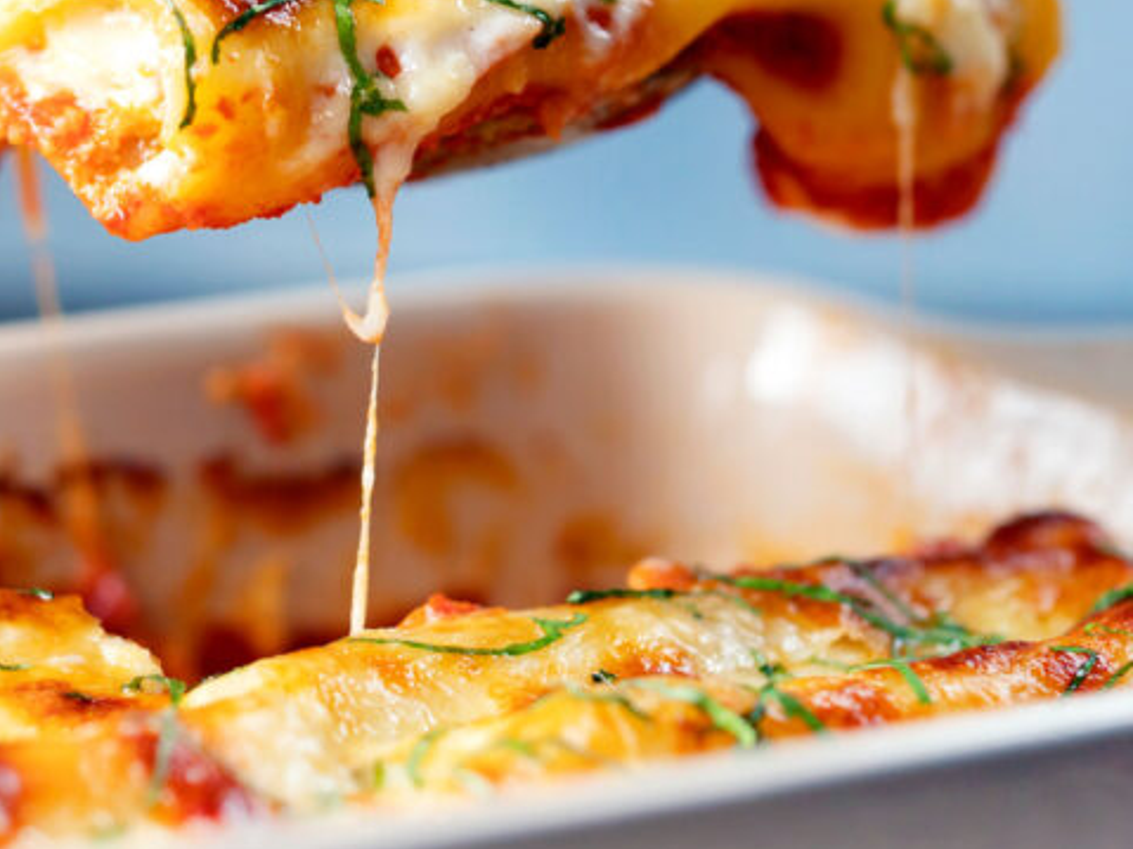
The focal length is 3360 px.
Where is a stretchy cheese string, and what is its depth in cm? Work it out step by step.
Pixel: (372, 412)
Edge pixels: (353, 634), (386, 180)
Apparent size = sqrt((386 - 353)**2 + (634 - 180)**2) = 455 px
True size ~ 4.1 cm
Depth = focal length * true size / apparent size = 3360 * 4.1 / 455 = 30.3 cm
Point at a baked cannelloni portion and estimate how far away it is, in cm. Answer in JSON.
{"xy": [398, 5], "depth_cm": 29.5}
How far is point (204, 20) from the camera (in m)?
0.287
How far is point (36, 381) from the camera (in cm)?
39.2
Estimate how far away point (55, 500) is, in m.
0.393
